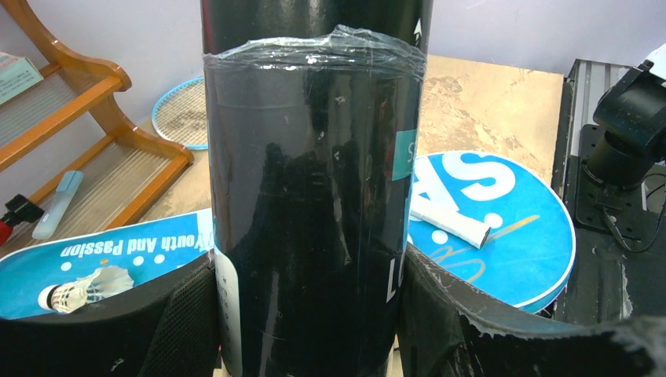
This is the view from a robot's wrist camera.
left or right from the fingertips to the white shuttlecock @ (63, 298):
Left
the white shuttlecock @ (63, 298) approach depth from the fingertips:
7.0cm
